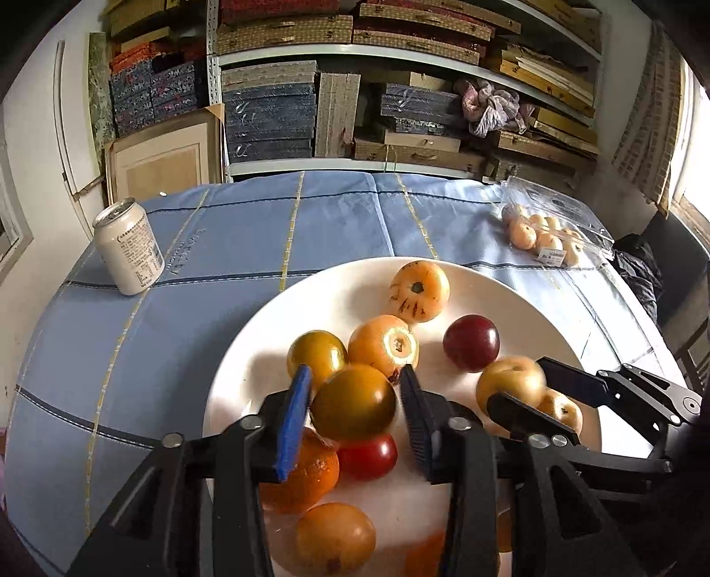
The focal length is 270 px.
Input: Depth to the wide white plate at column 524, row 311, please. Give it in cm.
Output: 19.6
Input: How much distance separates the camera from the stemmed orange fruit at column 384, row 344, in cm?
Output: 15.4
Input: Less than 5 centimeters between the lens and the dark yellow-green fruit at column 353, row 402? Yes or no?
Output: No
